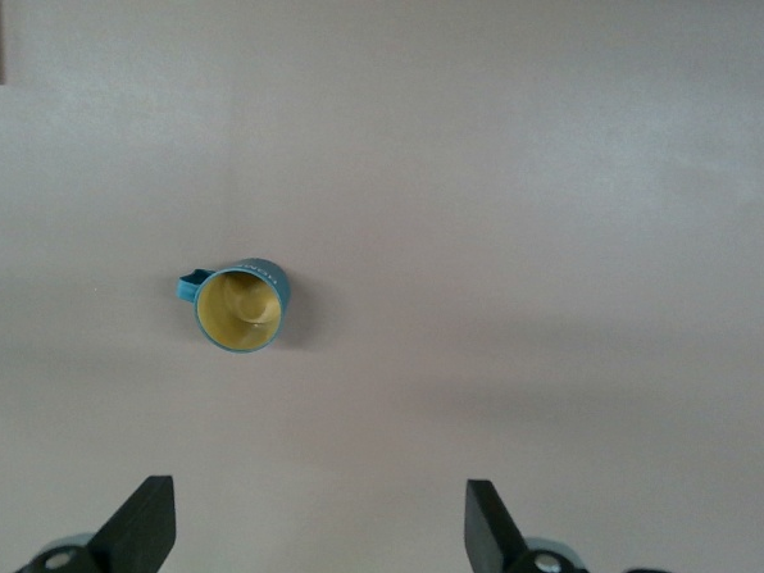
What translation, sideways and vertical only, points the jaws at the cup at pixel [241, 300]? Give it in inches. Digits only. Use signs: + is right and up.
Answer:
-4.5, 1.0
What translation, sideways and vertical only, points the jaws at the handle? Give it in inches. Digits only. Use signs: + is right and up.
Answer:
-5.8, 1.9
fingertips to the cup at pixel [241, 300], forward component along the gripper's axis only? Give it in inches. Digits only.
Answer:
15.7
